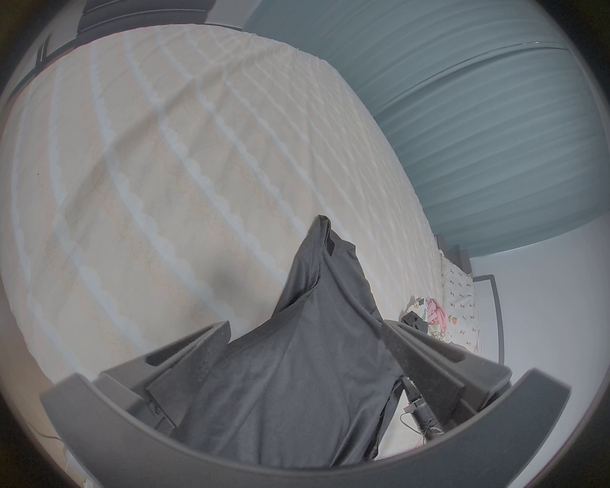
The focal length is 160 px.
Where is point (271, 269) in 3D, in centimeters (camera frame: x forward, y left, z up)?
(19.7, 4.0, -3.1)

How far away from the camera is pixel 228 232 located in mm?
173

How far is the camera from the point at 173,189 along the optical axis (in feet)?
0.461

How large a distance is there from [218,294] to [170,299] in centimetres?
4.7

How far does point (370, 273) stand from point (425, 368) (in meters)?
0.305

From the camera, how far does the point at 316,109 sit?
0.372 meters

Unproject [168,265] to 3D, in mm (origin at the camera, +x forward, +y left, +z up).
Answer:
(127, 127, -20)

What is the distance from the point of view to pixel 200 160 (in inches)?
6.47

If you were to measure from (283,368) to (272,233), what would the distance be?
0.168m

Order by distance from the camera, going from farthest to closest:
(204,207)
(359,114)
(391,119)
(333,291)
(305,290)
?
1. (391,119)
2. (359,114)
3. (333,291)
4. (305,290)
5. (204,207)

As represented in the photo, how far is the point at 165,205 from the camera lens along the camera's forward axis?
5.26 inches

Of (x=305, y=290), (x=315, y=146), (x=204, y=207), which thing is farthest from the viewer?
(x=315, y=146)

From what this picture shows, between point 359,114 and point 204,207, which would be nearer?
point 204,207

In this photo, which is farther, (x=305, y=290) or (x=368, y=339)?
(x=368, y=339)

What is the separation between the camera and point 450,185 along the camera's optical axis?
40.58 inches

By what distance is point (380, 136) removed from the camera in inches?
30.17

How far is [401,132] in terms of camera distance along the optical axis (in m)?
1.009

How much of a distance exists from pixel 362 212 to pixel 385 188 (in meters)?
0.263

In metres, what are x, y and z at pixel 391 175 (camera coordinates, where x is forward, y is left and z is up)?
(0.645, -0.384, 0.301)

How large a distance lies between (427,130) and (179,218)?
4.999 feet

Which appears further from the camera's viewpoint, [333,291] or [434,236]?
[434,236]

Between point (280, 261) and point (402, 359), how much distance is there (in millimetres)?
167

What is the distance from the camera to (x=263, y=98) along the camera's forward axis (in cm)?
25.5
